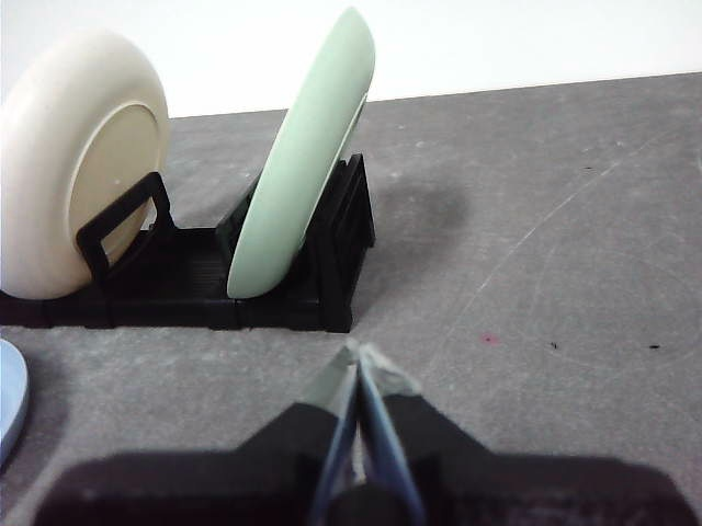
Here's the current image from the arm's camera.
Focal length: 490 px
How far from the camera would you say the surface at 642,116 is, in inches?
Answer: 21.8 in
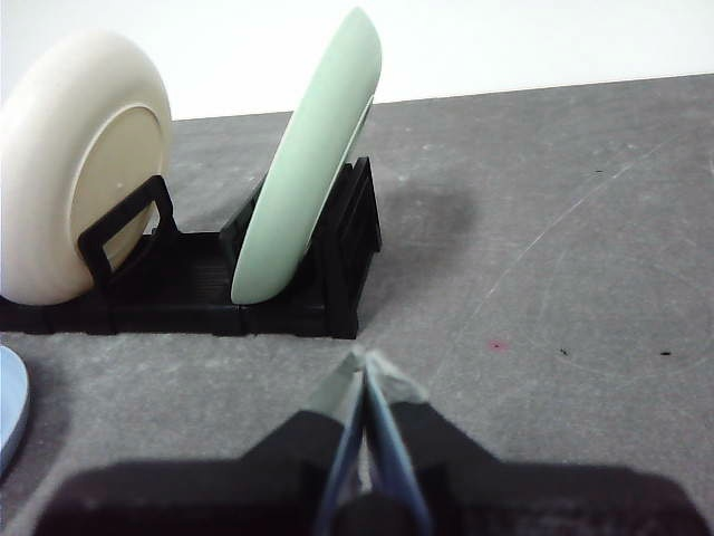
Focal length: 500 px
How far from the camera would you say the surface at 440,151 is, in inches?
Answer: 22.5 in
